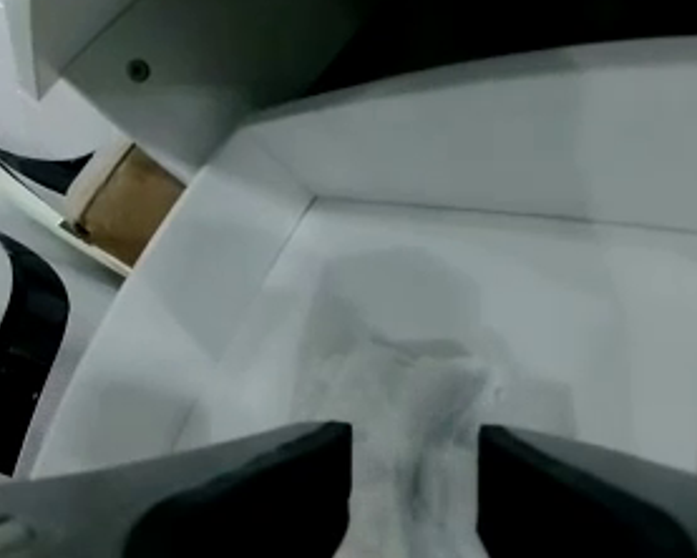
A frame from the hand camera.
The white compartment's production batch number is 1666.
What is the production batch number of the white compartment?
Its production batch number is 1666.
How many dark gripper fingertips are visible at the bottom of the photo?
There are two dark gripper fingertips visible.
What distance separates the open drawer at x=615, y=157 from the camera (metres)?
0.107 meters.
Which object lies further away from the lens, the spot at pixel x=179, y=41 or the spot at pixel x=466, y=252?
The spot at pixel x=179, y=41.
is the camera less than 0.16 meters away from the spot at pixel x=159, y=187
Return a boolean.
False
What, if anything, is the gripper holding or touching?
Possibly the pale, crumpled material between its fingers
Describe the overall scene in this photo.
The camera looks down into a white, box-like compartment resembling an open drawer, with shadows across its inside. Two dark fingertips reach in from the bottom, with a pale, crumpled, cloth-like material between them. On the left, outside the compartment, are a brown panel with a pale edge and some black, curved shapes.
